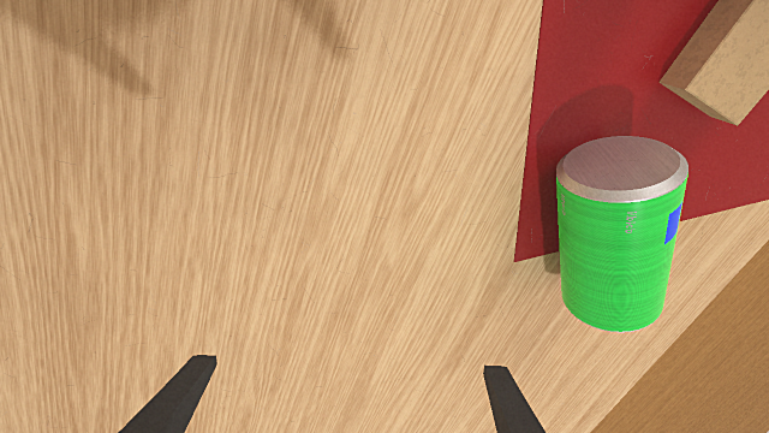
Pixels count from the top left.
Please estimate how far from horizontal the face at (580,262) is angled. Approx. 72°
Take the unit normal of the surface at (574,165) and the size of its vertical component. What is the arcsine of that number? Approx. 0°
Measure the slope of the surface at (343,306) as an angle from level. Approx. 0°
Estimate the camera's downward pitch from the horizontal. Approx. 55°
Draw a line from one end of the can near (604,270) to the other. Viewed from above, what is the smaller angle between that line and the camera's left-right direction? Approx. 73°
